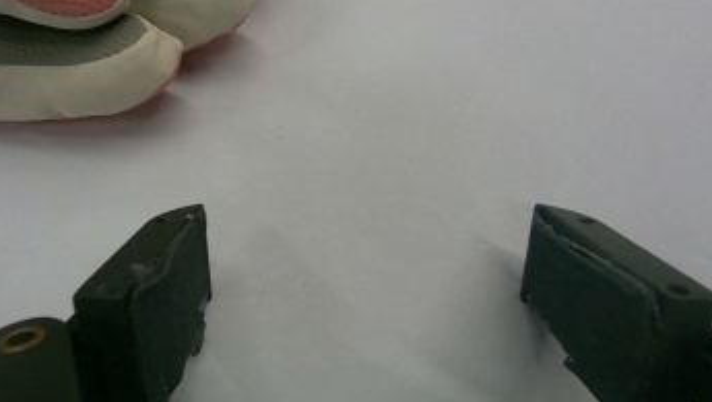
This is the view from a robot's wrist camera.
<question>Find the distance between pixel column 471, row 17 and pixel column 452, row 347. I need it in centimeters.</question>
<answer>approximately 11.2 cm</answer>
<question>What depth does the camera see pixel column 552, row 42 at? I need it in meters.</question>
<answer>approximately 0.152 m</answer>
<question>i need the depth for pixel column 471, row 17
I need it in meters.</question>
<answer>approximately 0.157 m</answer>
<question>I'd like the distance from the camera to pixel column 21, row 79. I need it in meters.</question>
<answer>approximately 0.104 m</answer>
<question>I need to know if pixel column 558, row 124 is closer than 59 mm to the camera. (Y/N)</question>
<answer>N</answer>
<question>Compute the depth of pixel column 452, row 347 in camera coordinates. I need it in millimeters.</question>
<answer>approximately 103 mm</answer>
